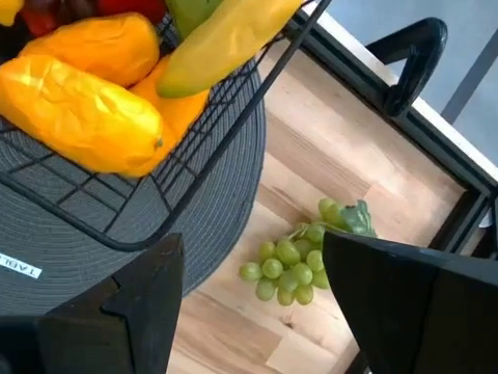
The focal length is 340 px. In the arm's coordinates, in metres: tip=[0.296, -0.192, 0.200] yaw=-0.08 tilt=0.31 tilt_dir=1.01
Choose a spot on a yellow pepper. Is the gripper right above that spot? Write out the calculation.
Yellow pepper: pixel (78, 112)
Where the gripper would land: (202, 189)
Gap right in the picture ≈ -0.083 m
Gap up in the picture ≈ 0.055 m
Picture right, in the arm's axes = (cos(yaw), sin(yaw)) = (cos(-0.08), sin(-0.08)) = (0.997, -0.080)
Picture up, in the arm's axes = (-sin(yaw), cos(yaw)) = (0.080, 0.997)
Move = gap right × picture right + gap up × picture up = -0.083 × (0.997, -0.080) + 0.055 × (0.080, 0.997) = (-0.078, 0.061) m
New position = tip + move = (0.296, -0.192) + (-0.078, 0.061) = (0.218, -0.131) m
Distance to move = √((-0.078)² + 0.061²) = 0.099 m
Lined up (within 0.02 m)? 0.099 ≥ 0.02, so no
